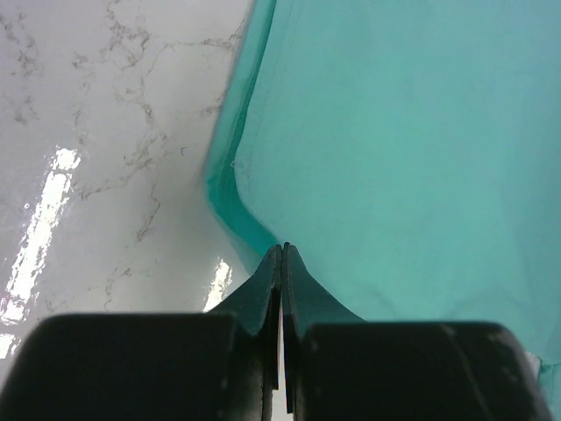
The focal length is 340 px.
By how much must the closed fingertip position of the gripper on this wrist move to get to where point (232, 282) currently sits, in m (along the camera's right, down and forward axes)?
(-0.027, 0.021, 0.042)

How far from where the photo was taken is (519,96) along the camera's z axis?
0.282 metres

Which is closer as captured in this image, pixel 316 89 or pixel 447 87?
pixel 316 89

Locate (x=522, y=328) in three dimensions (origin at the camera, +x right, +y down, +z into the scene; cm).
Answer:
(21.9, 10.7, 31.3)

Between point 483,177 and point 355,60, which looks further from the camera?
point 483,177

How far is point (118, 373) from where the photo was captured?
0.101ft

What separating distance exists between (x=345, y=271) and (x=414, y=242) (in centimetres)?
6.0

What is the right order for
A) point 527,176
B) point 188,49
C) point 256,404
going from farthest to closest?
1. point 527,176
2. point 188,49
3. point 256,404

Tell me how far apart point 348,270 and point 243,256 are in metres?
0.073

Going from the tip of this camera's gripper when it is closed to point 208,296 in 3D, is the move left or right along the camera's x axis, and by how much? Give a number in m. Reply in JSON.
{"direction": "left", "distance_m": 0.040}

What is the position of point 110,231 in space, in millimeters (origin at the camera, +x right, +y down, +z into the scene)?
(-83, 9, 163)

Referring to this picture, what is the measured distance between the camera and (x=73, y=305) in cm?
15.9

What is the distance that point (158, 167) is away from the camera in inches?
6.66

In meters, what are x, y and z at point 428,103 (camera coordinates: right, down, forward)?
(0.101, -0.076, 0.240)

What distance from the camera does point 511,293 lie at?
0.301 metres

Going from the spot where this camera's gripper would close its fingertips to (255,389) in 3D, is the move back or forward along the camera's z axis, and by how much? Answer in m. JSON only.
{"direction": "back", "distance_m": 0.092}

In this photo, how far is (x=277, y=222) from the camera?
0.199 m

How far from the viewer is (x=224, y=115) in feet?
0.592

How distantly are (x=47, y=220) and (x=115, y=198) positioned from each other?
0.029 m

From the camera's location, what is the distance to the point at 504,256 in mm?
292

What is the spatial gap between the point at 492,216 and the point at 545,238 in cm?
8.3

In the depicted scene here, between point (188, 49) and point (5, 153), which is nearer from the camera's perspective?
point (5, 153)

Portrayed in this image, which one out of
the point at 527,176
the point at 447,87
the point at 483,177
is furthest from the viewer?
the point at 527,176

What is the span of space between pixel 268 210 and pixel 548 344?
328 millimetres

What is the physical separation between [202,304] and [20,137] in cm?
11.4

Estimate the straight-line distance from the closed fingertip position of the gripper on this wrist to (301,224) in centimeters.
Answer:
5.9

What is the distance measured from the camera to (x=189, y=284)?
18.1 cm
